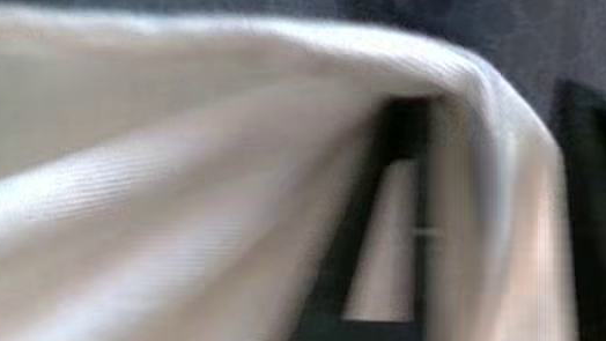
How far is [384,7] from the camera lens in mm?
154

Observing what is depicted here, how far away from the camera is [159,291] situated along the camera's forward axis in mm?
141

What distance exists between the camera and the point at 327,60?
132 mm

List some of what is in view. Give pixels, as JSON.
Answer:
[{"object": "white cloth", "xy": [35, 190]}]

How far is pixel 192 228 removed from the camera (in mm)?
142

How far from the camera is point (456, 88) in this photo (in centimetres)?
12.7

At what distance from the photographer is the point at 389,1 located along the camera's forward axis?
15.4 cm

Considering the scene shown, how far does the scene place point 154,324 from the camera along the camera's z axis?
0.143 m
